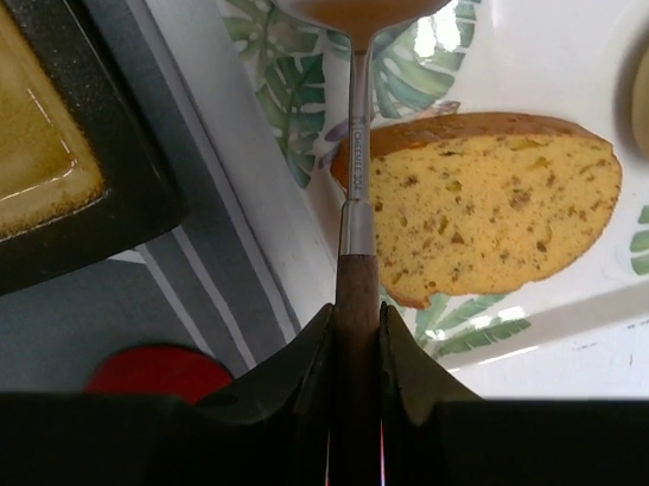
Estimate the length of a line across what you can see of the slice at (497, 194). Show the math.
Real size ≈ 8.1 cm
Edges: (489, 113), (507, 290)
Size in the image = sqrt((507 - 489)^2 + (290 - 113)^2) = 178 px
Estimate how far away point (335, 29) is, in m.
0.14
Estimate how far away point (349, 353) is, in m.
0.11
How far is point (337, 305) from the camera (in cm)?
11.9
